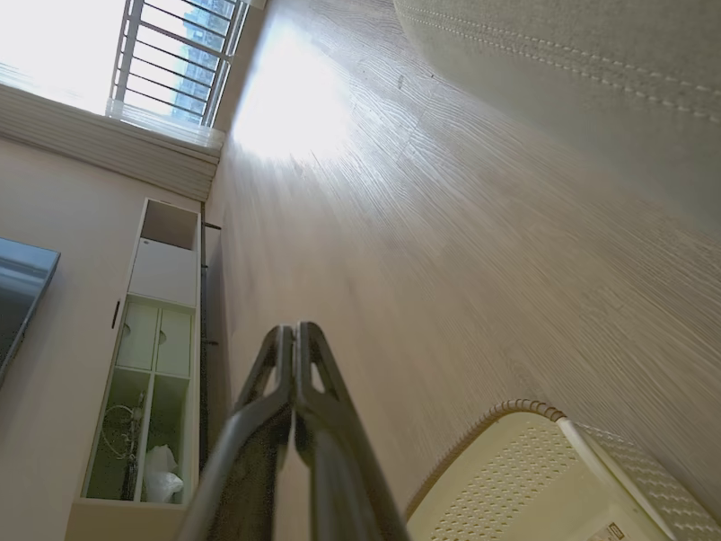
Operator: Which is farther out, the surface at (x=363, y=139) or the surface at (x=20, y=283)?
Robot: the surface at (x=20, y=283)
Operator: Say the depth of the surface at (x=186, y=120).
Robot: 344 cm
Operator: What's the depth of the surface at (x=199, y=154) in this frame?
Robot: 338 cm
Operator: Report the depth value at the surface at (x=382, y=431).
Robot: 83 cm
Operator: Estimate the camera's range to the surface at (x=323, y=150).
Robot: 144 cm
